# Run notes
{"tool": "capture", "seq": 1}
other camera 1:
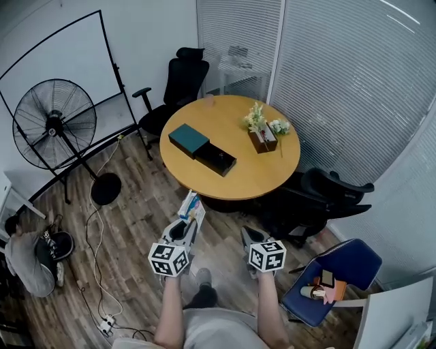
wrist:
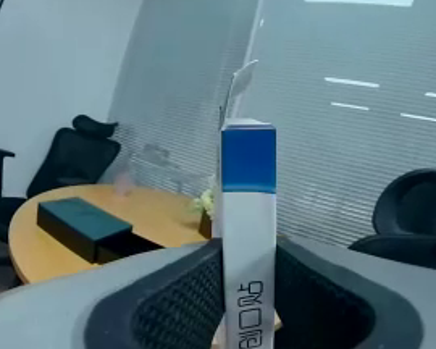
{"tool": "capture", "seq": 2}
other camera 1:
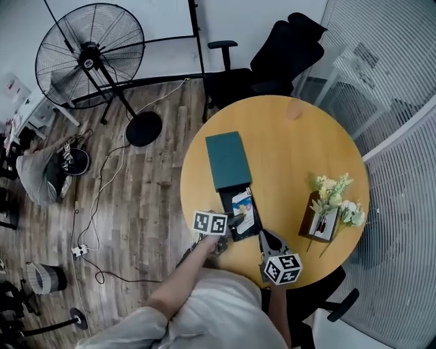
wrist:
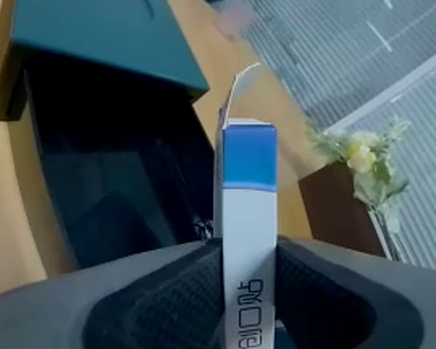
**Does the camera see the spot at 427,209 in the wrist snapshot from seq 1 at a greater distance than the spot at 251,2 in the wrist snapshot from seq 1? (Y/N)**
N.

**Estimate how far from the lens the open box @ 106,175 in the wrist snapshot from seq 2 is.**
Around 0.17 meters.

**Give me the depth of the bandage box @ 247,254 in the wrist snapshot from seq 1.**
Around 0.10 meters.

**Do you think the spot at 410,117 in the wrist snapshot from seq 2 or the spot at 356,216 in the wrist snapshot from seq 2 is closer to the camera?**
The spot at 356,216 in the wrist snapshot from seq 2.

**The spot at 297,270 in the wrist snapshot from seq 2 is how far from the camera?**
Around 0.09 meters.

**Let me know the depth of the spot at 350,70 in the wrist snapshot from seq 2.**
Around 0.73 meters.

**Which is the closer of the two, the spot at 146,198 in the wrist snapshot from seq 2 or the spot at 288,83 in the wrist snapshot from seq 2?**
The spot at 146,198 in the wrist snapshot from seq 2.

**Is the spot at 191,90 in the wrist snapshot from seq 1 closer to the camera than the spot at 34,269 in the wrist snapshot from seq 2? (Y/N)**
N.

